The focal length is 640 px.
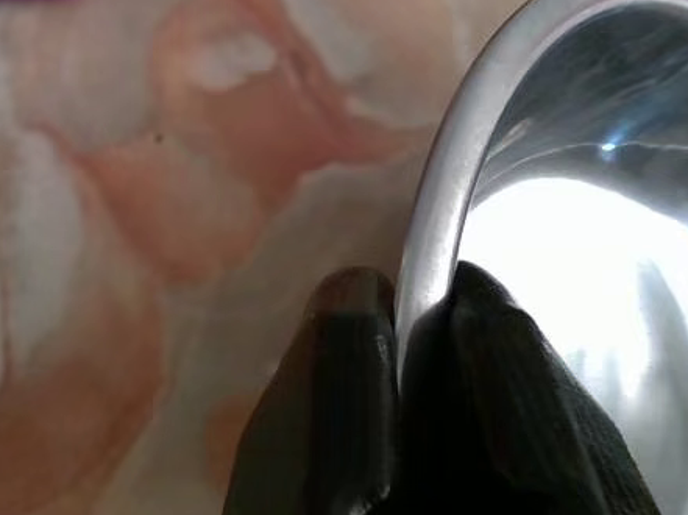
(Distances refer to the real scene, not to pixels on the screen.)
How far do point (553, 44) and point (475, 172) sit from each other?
0.03 meters

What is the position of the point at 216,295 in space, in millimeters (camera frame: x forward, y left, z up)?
(129, 26, -8)

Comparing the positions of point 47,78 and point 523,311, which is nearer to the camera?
point 523,311

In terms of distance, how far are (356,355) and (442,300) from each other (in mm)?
14

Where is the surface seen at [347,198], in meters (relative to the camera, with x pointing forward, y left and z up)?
(0.151, -0.001, 0.014)

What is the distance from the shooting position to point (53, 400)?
110 millimetres

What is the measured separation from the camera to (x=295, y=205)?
14.4 cm

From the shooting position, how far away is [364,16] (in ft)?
0.57

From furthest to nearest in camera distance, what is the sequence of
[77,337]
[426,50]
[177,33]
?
[426,50] → [177,33] → [77,337]

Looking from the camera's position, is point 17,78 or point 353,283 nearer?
point 353,283

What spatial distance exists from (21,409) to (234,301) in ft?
0.14

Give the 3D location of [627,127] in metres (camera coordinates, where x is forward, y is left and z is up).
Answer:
(0.143, -0.065, 0.030)

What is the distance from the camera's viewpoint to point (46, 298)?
11.3cm

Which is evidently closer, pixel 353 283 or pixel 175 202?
pixel 353 283

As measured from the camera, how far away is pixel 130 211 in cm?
12.5

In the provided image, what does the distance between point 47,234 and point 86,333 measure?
1.9cm

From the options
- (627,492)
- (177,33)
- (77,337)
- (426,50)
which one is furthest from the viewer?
(426,50)

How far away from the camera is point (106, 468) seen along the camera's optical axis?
111 millimetres

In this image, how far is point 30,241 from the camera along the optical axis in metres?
0.12

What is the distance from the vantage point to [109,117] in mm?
128

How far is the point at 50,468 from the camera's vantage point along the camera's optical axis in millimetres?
107

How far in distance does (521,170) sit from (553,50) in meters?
0.05

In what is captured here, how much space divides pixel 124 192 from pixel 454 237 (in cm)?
7.5
